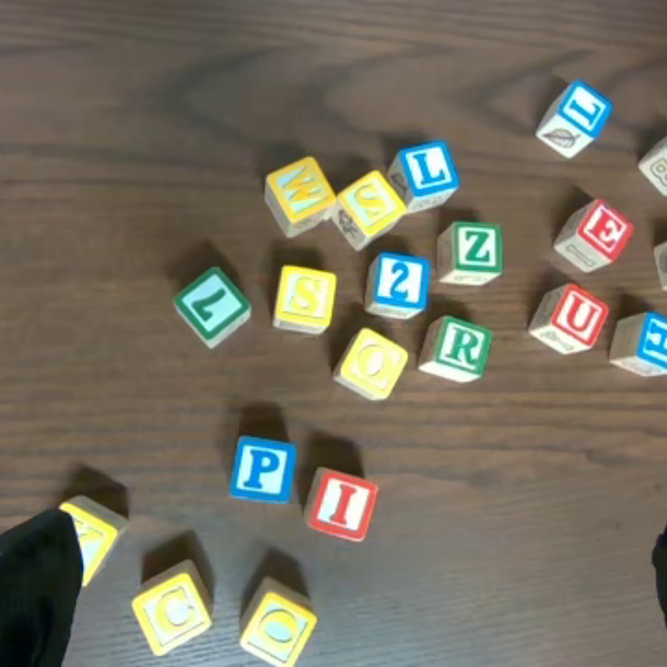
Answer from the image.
Moving rightward in the image from the yellow block at (169, 608), is the gripper heading away from or toward the cube at (573, 121)?
Answer: toward
The cube at (573, 121) is not as close as the yellow block at (169, 608) to which side edge of the photo, left or right?
Answer: left
Trimming the image from the top edge downward, which of the yellow block at (169, 608) or the cube at (573, 121) stays visible longer?
Answer: the yellow block
